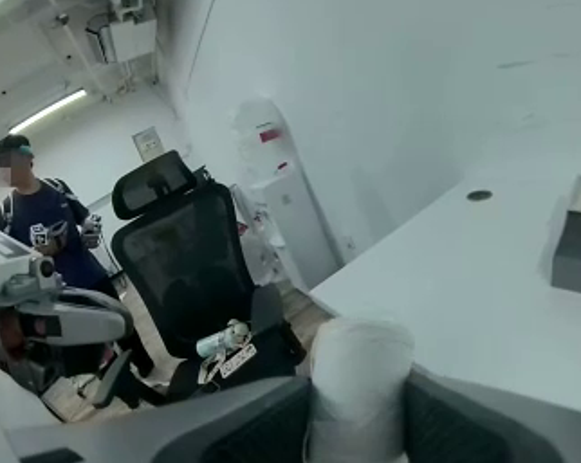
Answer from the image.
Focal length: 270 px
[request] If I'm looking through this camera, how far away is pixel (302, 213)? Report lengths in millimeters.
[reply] 1701mm.
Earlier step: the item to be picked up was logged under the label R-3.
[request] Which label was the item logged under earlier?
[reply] The item was logged under the label R-3.
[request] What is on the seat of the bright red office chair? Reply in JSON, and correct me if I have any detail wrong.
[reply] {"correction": "The office chair is black, not bright red.", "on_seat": ["a pale green and white cylindrical item", "a white strip with a row of holes like a power strip"]}
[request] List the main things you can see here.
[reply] I can see an office chair, a person, a white table, a white water dispenser, part of a robot arm or similar machine, a ceiling light and a whitish rounded object between the gripper's jaws.
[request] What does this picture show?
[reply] A tilted view from a gripper holding a whitish rounded object beside a white table, with an office chair, a water dispenser and a person in the room beyond.
